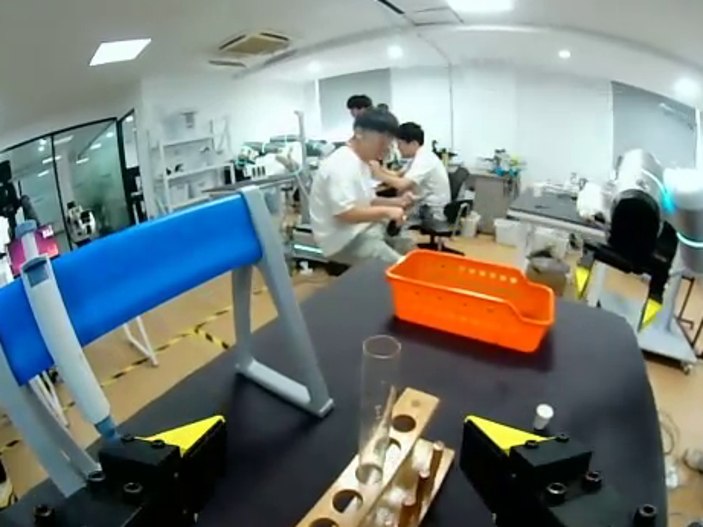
> What is the true 3D distance from the pipette near (69,348) to the tube near (375,402)? Round it. Spell it out.
twenty centimetres
> I'm trying to tell which is farther from the camera, the tube near (375,402) or the blue stand near (130,273).
the blue stand
> Looking at this photo, what's the depth of the point at (558,118)? Round it. Spell it out.
three hundred eighty-one centimetres
> Tell me the distance between the camera and the pipette near (69,348). Round it. Spell it out.
fourteen centimetres
> What depth would a depth sensor at the camera report for the point at (162,227)? Round it. Spell it out.
twenty-four centimetres
> What's the camera's distance to the point at (516,87)? Round it. Spell it out.
three hundred ninety-nine centimetres
> What's nearer the camera in this picture, the point at (252,52) or the point at (374,317)?
the point at (374,317)
